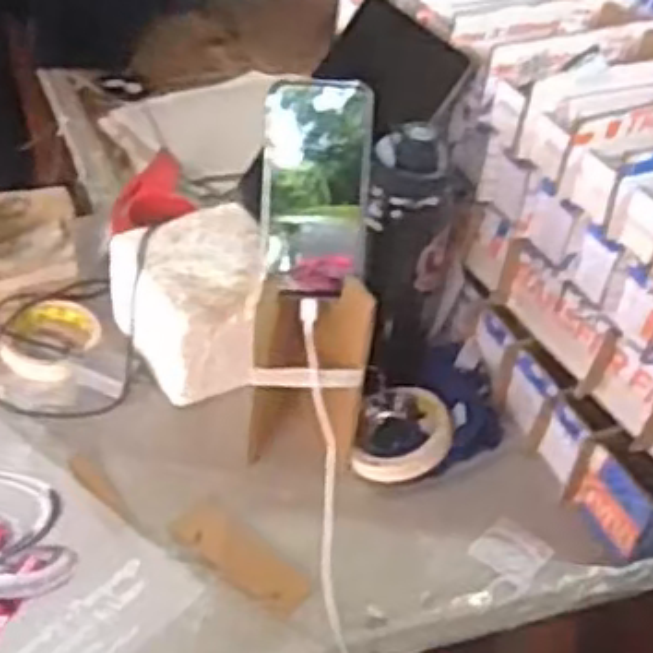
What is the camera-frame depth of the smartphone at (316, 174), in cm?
87.4
